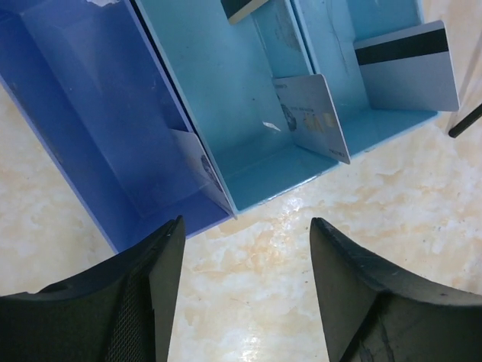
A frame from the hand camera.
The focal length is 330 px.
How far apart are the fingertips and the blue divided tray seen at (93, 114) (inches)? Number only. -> 6.0
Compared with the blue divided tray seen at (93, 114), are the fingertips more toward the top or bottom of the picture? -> bottom
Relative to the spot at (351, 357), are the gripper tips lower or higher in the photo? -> higher
